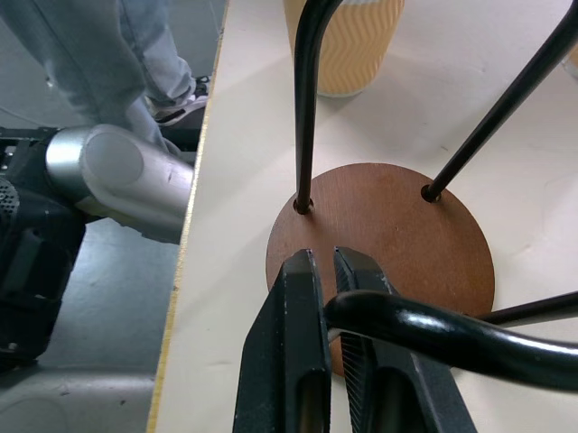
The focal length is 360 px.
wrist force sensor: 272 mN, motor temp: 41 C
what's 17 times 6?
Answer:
102
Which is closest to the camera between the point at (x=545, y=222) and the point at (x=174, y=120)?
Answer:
the point at (x=545, y=222)
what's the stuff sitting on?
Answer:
A pale, off-white tabletop
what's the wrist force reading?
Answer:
272 mN
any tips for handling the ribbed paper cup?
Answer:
Grip it lightly around the side and keep it upright, since paper cups crush easily.
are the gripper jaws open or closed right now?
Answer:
They look nearly closed, with only a narrow gap between the fingers.
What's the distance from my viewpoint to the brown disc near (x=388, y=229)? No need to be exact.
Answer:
roughly 0.17 meters
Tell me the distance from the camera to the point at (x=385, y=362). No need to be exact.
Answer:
roughly 0.06 meters
